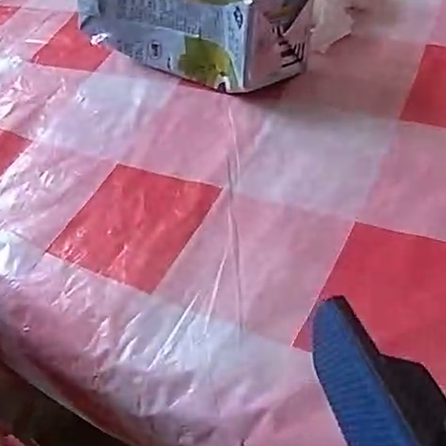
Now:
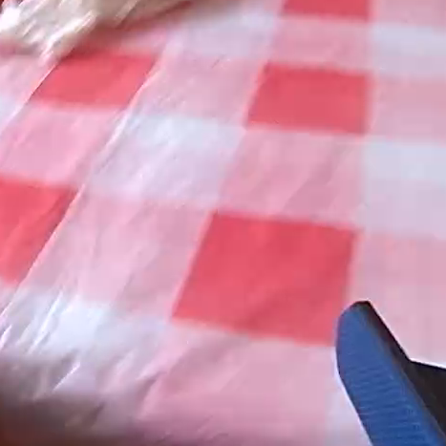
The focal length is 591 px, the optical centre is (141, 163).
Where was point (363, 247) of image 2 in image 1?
out of view
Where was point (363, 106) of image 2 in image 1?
out of view
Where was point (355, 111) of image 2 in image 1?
out of view
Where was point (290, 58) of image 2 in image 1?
out of view
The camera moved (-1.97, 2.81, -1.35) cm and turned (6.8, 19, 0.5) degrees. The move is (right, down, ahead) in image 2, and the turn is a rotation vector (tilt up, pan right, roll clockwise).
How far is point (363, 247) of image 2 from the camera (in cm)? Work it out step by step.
In image 1: out of view, so can't triangulate
Depth ≈ 20.0 cm
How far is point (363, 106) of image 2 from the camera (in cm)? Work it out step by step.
In image 1: out of view, so can't triangulate
Depth ≈ 26.3 cm
